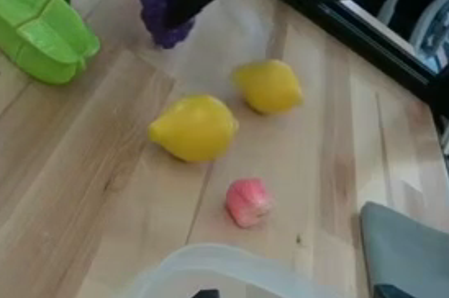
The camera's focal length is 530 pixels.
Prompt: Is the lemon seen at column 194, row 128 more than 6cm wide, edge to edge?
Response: no

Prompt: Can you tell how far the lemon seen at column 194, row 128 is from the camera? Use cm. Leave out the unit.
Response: 32.4

